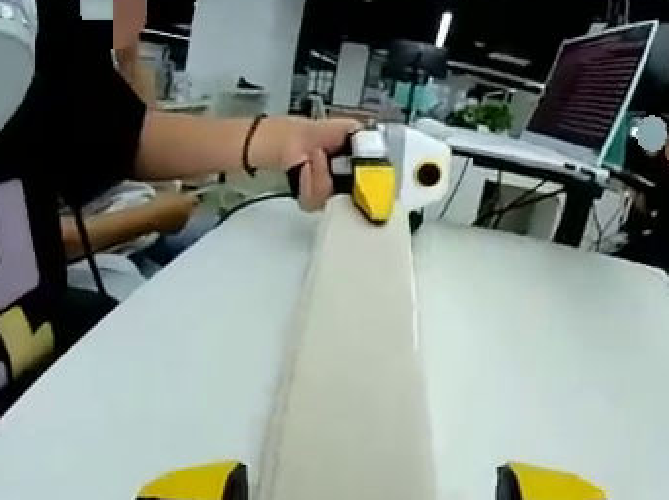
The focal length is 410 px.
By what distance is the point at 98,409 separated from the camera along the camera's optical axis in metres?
0.166

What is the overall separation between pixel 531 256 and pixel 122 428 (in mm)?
456

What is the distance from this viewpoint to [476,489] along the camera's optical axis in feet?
0.486

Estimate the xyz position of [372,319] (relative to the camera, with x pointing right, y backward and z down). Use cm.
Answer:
(1.5, -16.4, 2.8)

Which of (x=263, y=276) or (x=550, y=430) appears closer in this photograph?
(x=550, y=430)

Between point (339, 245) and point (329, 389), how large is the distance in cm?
9.7

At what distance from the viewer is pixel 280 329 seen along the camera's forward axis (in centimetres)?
25.7

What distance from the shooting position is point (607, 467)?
155 mm

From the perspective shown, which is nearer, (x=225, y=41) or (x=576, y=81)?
(x=576, y=81)

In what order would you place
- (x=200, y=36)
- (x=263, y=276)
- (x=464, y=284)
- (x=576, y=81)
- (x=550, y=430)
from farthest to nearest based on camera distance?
(x=200, y=36)
(x=576, y=81)
(x=464, y=284)
(x=263, y=276)
(x=550, y=430)

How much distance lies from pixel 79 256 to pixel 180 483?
571mm

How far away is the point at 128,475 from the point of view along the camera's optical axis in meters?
0.135

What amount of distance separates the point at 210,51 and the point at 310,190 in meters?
4.869

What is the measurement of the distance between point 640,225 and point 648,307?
5.786 feet

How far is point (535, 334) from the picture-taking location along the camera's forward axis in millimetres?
282

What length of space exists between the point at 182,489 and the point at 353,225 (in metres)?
0.176

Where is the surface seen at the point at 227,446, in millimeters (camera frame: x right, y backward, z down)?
(-48, -161, 84)

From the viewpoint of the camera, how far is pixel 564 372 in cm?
23.8

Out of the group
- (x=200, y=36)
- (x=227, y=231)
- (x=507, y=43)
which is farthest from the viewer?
(x=507, y=43)

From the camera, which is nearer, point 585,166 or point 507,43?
point 585,166

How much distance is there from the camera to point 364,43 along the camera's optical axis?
5.063m

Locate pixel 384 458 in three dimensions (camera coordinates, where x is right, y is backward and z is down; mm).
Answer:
(14, -109, 61)

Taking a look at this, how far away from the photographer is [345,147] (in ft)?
1.185
